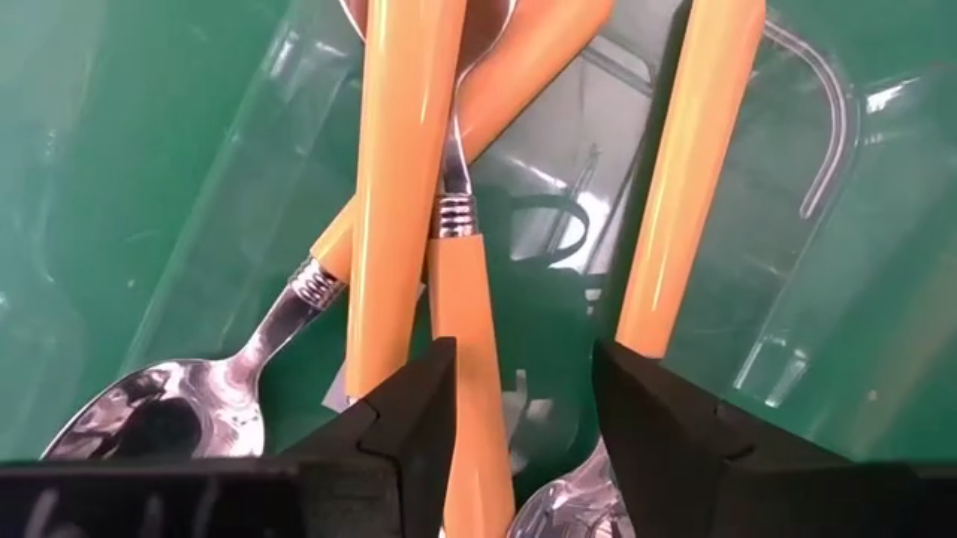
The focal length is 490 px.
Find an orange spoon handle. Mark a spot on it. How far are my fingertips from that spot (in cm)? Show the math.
Where the fingertips would meet: pixel (527, 358), depth ≈ 11.0 cm
Orange spoon handle: pixel (725, 23), depth ≈ 10.5 cm
Ahead = object depth - fingertip depth = 10.5 - 11.0 = -0.5 cm
Right of the fingertips ≈ 4.3 cm
Down from the fingertips ≈ -7.4 cm
Straight-line distance = √(ahead² + right² + down²) = √((-0.5)² + 4.3² + (-7.4)²) = 8.6 cm
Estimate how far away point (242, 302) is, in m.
0.121
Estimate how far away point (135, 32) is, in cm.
11.4
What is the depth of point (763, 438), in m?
0.063
